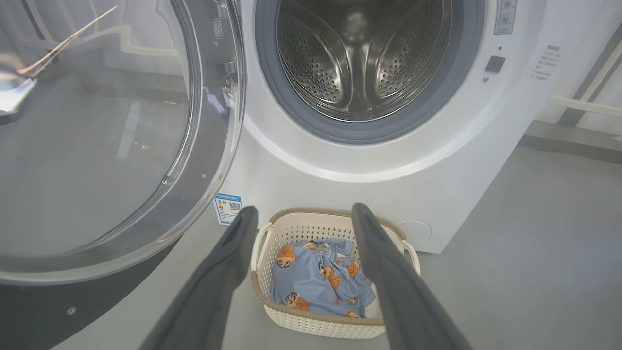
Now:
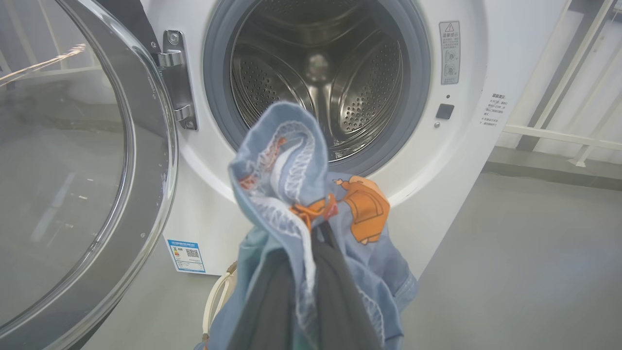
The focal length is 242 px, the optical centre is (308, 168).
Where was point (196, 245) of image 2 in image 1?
[239, 198]
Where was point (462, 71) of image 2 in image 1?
[517, 20]
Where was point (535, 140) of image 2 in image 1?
[580, 115]
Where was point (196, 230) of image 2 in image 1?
[240, 184]
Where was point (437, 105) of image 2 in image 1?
[488, 57]
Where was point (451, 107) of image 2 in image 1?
[502, 59]
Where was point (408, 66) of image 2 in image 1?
[460, 15]
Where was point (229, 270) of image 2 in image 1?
[271, 220]
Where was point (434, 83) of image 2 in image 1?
[487, 33]
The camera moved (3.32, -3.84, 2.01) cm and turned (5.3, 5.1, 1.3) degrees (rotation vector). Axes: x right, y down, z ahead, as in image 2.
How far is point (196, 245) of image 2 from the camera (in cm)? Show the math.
In image 1: (239, 198)
Lens distortion: small
With the camera's turn undone = (239, 198) rotated by (-5.3, -5.1, -1.3) degrees = (215, 224)
Shift in y = 224 - 245 = -21 px
Pixels from centre = 224 - 168 = 56 px
Depth = (focal length * move down - pixels from centre * move ahead) / shift = (242 * (-3.84) - 56 * 2.01) / (-21) = (-929.28 - 112.56) / (-21) = -1041.84 / (-21) = 49.6 cm
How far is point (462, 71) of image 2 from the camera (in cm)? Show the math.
In image 1: (517, 20)
Lens distortion: too large to triangulate
Depth ~ 31.5 cm
